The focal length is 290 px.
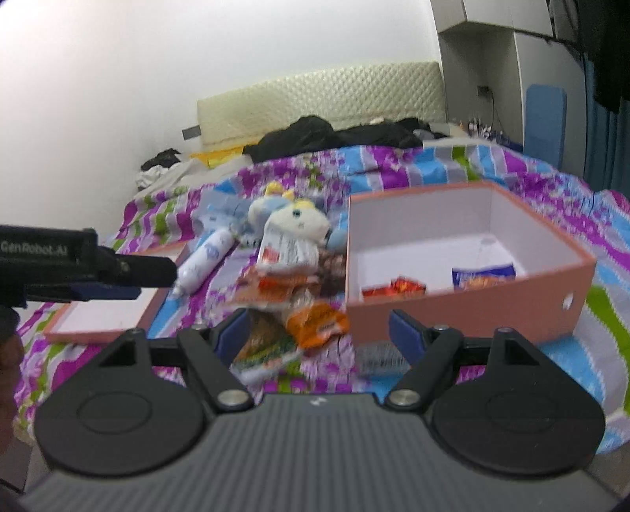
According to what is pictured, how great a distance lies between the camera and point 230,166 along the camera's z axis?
4.118ft

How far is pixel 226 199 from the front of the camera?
740 mm

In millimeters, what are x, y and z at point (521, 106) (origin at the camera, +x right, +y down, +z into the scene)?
(1333, -908, 1443)

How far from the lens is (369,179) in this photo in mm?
812

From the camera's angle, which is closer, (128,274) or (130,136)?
(128,274)

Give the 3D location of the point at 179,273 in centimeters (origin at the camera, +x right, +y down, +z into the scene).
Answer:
(-28.3, 5.9, 54.0)

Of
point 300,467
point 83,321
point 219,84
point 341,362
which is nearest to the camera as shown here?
point 300,467

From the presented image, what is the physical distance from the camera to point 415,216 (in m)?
0.571

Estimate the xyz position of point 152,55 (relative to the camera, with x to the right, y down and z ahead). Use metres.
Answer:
(-1.376, -1.546, 1.737)

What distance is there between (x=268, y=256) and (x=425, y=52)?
2.106 metres

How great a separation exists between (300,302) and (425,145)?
0.969 m

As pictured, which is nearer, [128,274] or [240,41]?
[128,274]

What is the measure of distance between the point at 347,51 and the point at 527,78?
1279 millimetres

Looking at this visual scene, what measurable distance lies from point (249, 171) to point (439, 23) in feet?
6.093

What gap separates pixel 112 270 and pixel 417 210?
1.789ft

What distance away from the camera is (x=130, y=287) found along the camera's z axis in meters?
0.136

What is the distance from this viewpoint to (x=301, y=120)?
1281 millimetres

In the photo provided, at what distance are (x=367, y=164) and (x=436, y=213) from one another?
12.84 inches

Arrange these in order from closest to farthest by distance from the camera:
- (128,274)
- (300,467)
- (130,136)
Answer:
1. (300,467)
2. (128,274)
3. (130,136)

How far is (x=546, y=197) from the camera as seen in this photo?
638 millimetres

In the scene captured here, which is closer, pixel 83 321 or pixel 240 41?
pixel 83 321

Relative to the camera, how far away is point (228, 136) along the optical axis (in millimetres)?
2008

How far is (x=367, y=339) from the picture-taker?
0.944 feet
